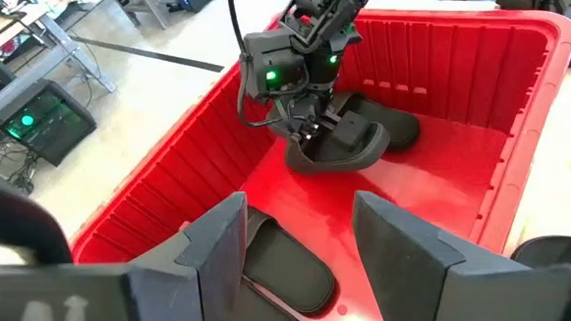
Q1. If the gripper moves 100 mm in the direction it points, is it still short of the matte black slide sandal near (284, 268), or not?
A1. Yes.

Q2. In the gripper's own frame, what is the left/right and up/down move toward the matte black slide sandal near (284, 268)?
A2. Right 7 mm and down 280 mm.

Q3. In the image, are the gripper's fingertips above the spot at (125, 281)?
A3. Yes.

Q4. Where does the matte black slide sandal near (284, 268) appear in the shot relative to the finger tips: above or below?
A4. Below.

